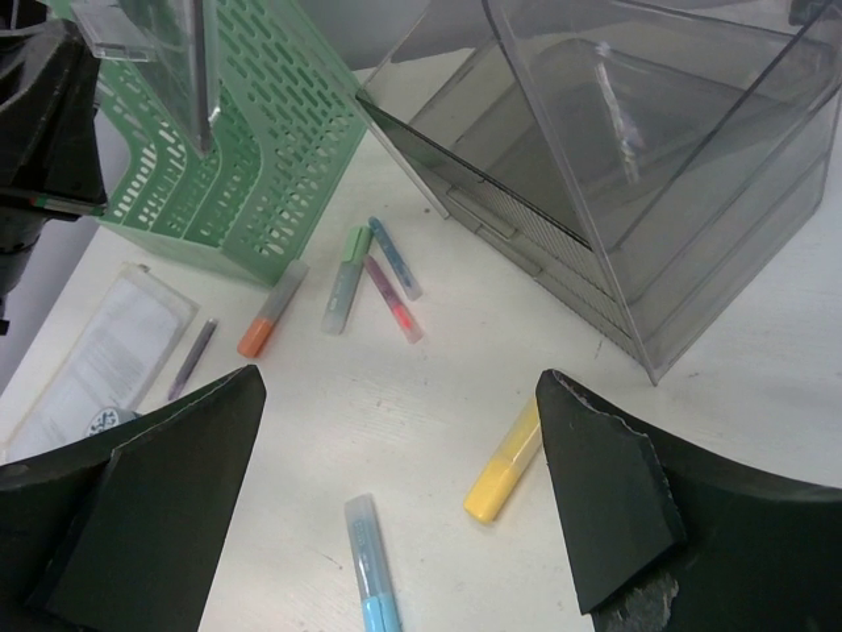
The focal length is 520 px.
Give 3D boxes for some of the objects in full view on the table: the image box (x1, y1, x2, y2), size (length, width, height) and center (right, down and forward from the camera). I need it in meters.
1. green marker: [322, 226, 372, 334], [0.114, 0.021, 0.015], [-0.073, -0.037, 0.519] m

